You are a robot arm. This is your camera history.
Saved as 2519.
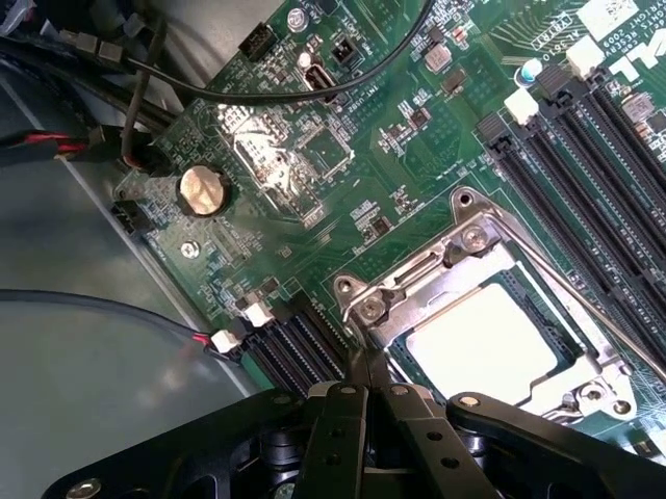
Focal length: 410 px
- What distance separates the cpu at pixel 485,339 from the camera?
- 0.149 metres
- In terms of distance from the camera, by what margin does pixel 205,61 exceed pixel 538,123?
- 0.051 metres
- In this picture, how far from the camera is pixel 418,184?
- 0.151 metres
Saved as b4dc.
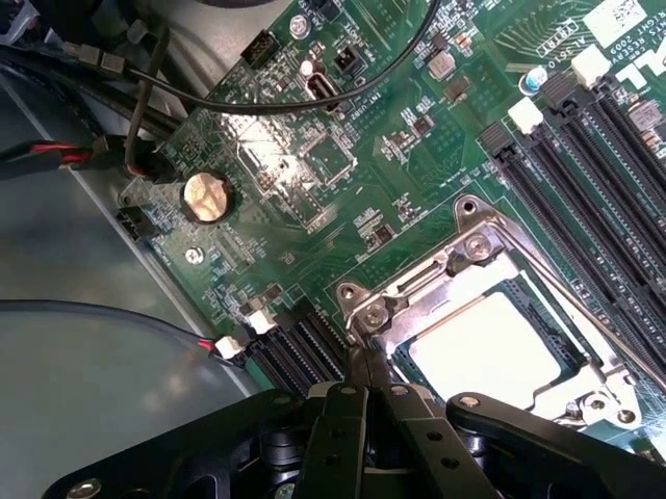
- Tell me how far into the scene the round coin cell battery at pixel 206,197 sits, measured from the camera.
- 0.168 metres
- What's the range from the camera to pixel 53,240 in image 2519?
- 0.151 metres
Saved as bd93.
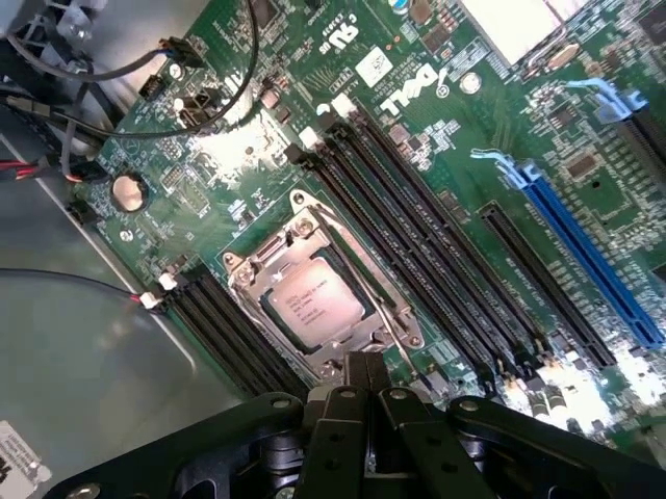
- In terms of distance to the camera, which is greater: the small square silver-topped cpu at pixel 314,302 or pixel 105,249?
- pixel 105,249
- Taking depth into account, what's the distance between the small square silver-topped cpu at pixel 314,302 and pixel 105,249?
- 0.141 metres
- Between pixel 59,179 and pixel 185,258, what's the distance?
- 0.097 metres
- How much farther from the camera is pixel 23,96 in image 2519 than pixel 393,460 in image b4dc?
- 0.082 metres
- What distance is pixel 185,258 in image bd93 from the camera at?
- 0.241 metres
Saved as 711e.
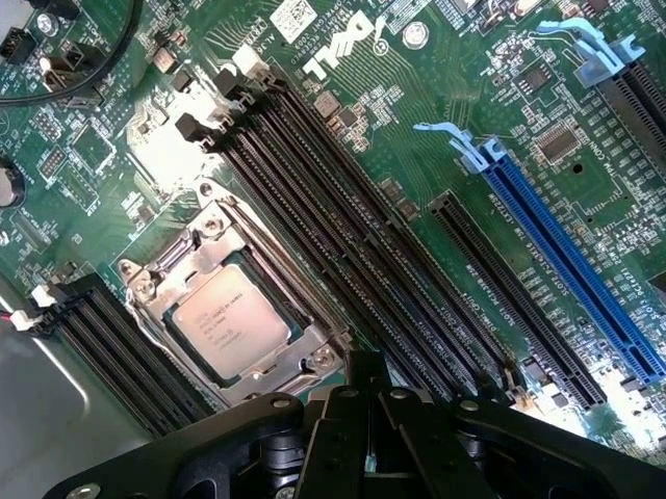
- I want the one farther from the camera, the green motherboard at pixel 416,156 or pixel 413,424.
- the green motherboard at pixel 416,156
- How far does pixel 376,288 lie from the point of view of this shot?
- 0.154 metres
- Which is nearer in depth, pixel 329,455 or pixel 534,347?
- pixel 329,455
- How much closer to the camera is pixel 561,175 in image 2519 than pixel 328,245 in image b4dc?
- 0.028 metres
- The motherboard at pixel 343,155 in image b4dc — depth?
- 0.155 metres
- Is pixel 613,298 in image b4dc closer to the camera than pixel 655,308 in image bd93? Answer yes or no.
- yes
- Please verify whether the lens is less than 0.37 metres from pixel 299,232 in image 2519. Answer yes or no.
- yes
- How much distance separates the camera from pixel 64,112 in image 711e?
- 0.169 metres
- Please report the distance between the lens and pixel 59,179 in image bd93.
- 0.252 metres
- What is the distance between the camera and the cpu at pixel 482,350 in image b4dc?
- 0.149 metres
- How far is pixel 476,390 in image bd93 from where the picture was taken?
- 0.214 metres
